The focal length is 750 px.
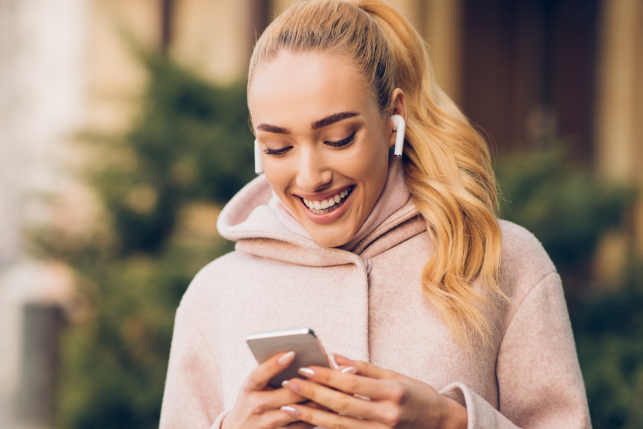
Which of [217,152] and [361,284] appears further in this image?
[217,152]

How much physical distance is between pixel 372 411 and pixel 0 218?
8978mm

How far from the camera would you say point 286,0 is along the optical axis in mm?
5677

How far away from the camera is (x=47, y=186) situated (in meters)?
6.49

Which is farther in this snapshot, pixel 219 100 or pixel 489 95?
pixel 489 95

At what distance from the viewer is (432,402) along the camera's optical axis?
1329mm

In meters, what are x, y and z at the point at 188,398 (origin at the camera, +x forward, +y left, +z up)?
(1.71, 0.31, -0.42)

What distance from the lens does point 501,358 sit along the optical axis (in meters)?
1.57

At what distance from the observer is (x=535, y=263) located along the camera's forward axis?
5.30 ft

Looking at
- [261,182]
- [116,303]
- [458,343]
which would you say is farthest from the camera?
[116,303]

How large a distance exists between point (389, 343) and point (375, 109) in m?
0.48

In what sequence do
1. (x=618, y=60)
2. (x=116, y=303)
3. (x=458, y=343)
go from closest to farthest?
(x=458, y=343)
(x=116, y=303)
(x=618, y=60)

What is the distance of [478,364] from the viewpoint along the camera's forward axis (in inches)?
60.0

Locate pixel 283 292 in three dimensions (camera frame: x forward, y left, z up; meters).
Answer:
(1.64, 0.08, -0.17)

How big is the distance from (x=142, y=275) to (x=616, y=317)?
228 cm

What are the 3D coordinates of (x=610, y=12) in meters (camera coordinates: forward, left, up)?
(5.72, -2.15, 1.51)

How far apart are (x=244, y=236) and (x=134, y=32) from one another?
120 inches

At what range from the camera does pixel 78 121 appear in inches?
251

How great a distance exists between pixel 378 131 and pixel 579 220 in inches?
93.8

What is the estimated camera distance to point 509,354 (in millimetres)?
1560

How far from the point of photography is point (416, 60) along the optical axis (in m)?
1.77

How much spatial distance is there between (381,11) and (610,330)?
7.67ft

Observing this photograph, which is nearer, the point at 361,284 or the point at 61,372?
the point at 361,284
